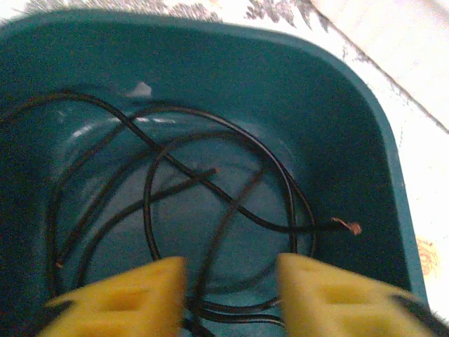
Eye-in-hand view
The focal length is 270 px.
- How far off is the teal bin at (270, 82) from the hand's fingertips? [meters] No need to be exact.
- 0.08 meters
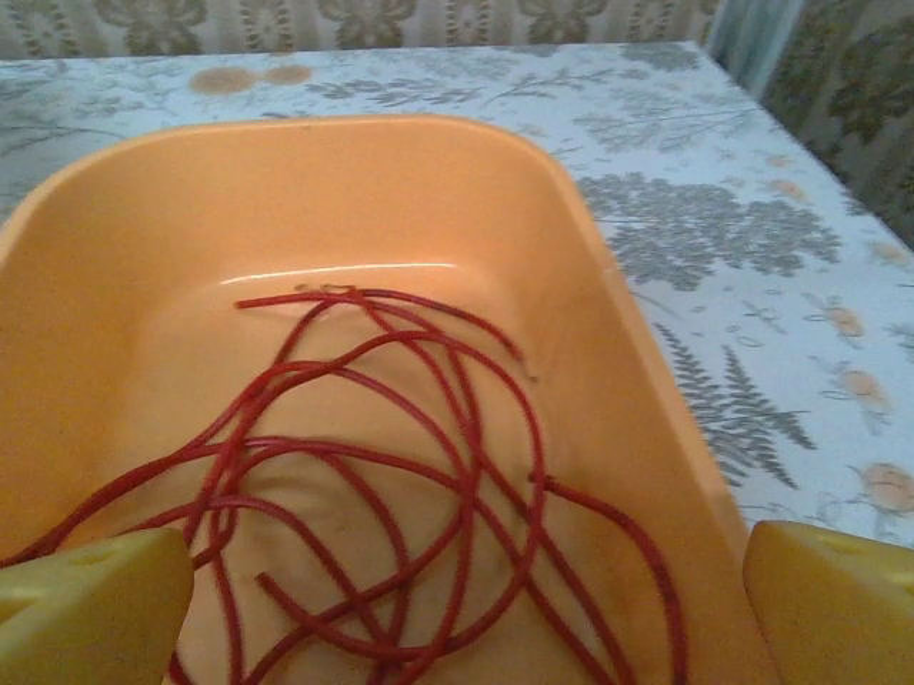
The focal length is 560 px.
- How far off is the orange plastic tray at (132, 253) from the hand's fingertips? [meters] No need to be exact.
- 0.17 meters
